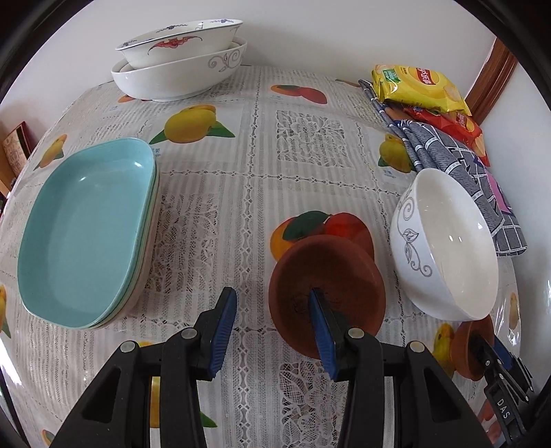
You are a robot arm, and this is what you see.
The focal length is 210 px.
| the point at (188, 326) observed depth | 11.8 centimeters |
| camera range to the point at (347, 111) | 25.2 centimeters |
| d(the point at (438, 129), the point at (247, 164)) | 36.1 centimeters |
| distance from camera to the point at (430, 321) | 13.9 centimeters |
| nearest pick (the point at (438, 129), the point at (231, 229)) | The point at (231, 229) |
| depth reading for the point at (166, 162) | 16.8 centimeters |
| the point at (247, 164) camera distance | 17.7 centimeters |
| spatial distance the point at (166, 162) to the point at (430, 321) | 27.8 centimeters |
